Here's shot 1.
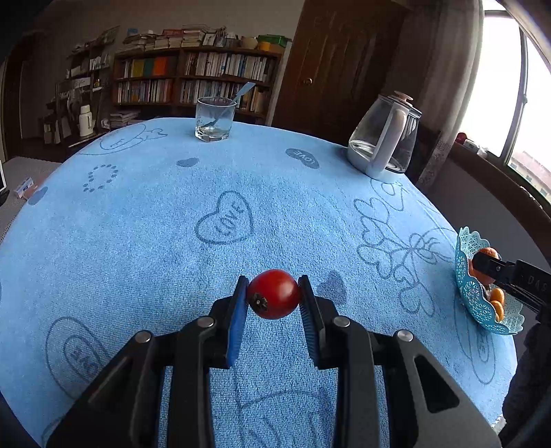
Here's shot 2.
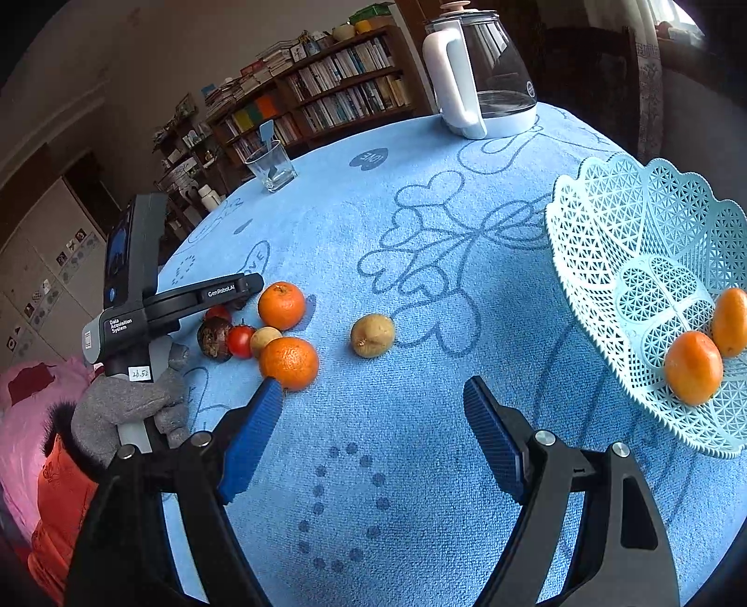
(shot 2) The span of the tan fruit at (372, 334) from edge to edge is 2.7 centimetres.
